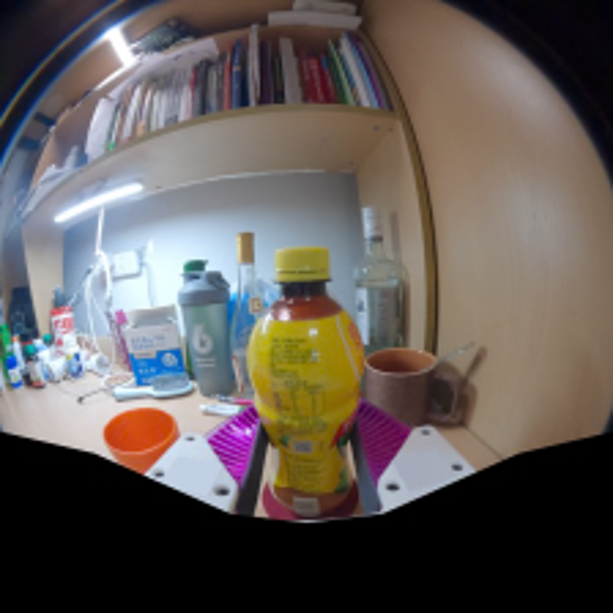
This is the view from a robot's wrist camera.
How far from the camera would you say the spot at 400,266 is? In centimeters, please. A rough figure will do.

The spot at 400,266 sits about 37 centimeters away.

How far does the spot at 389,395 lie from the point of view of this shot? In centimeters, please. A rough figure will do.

26 centimeters from the camera.

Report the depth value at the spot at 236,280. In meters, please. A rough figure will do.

Depth: 0.66 meters.

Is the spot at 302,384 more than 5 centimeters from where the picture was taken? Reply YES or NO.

YES.

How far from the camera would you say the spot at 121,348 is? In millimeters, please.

Around 440 millimeters.

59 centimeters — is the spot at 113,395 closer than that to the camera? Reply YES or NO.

YES.

